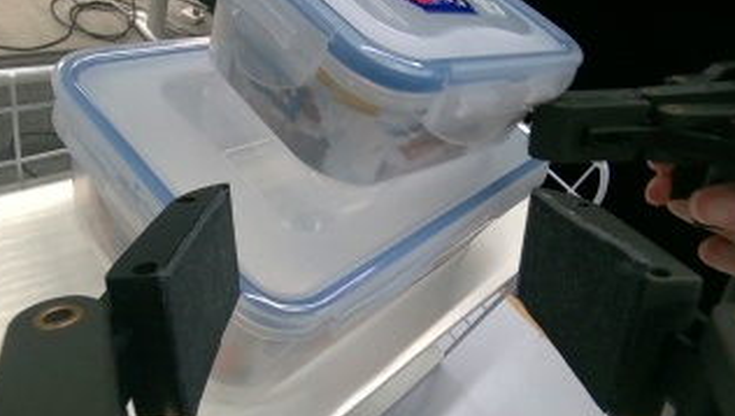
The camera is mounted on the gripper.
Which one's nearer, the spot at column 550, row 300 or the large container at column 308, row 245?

The spot at column 550, row 300.

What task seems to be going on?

A small plastic container is being stacked on or lifted off a larger one.

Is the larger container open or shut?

It is shut with a lid on.

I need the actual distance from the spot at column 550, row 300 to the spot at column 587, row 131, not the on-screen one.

114 millimeters.

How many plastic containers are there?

Two containers.

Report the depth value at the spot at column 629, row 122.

193 millimeters.

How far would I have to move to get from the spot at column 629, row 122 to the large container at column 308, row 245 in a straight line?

129 millimeters.

